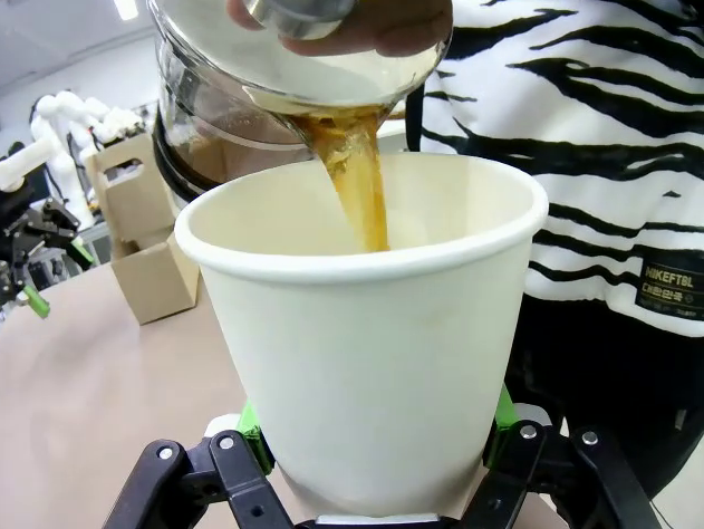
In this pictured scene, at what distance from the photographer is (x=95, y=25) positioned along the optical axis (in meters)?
3.730

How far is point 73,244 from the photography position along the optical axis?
416mm

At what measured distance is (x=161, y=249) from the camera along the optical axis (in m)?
0.451

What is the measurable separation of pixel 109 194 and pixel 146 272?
131mm

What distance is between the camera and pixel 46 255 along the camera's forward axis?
1.657m

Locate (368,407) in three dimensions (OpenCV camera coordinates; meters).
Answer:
(0.003, 0.028, 0.076)

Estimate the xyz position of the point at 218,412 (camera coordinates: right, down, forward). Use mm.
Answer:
(-114, 125, 316)

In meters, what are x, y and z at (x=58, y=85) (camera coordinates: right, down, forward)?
(-4.360, -2.686, 4.471)

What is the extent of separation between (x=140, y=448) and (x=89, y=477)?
0.056 meters

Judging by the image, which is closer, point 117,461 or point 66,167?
point 117,461

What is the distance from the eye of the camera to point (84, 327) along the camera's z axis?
500 mm

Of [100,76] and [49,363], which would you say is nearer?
[49,363]

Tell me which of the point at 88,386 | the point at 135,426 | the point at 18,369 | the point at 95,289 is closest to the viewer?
the point at 135,426

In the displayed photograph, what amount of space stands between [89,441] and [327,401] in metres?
0.349

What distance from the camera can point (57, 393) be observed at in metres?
0.364

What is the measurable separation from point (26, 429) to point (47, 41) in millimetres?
5398

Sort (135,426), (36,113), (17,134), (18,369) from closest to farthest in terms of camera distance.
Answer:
1. (135,426)
2. (18,369)
3. (36,113)
4. (17,134)

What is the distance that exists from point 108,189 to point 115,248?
8.1 cm

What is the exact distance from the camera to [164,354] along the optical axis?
0.407m

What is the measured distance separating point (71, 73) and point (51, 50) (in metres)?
0.857

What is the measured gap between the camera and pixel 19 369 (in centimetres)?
42.1

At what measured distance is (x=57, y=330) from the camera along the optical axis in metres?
0.508

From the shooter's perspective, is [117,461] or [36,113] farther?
[36,113]
